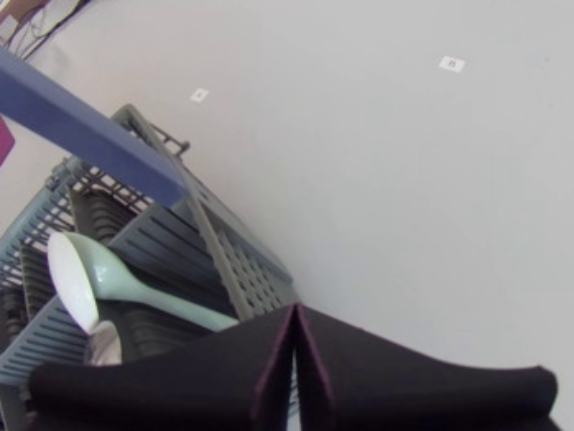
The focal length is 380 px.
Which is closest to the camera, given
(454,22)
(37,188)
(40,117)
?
(40,117)

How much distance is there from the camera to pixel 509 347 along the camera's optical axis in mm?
168

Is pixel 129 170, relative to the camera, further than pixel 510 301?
No

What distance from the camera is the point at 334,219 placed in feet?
0.790

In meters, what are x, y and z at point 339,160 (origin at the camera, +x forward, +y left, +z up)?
(0.258, -0.037, 0.039)

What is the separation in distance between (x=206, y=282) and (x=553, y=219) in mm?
205

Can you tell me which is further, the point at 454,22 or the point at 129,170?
the point at 454,22

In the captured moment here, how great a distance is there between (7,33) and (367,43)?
7.166ft

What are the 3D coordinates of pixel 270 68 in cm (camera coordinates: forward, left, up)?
(32.8, 1.6, 13.6)

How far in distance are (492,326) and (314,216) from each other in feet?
0.433

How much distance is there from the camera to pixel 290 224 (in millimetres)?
250

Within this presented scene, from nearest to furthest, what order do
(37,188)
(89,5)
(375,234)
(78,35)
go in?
(375,234), (37,188), (78,35), (89,5)

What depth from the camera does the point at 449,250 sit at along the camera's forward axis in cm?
20.5

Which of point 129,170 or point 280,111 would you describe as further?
point 280,111

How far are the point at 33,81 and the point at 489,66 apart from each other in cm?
29.3

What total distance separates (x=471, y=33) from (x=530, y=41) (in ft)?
0.176

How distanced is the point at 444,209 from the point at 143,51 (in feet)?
1.408

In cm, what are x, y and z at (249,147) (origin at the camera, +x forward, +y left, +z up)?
(29.4, 3.0, 5.4)

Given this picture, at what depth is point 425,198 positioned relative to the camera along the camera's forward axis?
0.224 metres

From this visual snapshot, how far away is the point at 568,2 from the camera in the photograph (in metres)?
0.243

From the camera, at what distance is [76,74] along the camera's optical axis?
517mm

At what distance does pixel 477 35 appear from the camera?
0.263 m

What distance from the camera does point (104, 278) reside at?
13.8 centimetres
